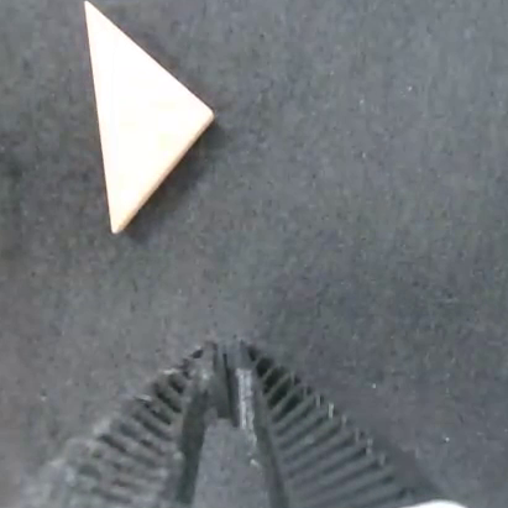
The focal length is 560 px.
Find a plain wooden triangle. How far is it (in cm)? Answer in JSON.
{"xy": [135, 116], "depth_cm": 12.1}
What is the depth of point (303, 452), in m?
0.092
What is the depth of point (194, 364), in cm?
11.7
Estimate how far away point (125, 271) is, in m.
0.134
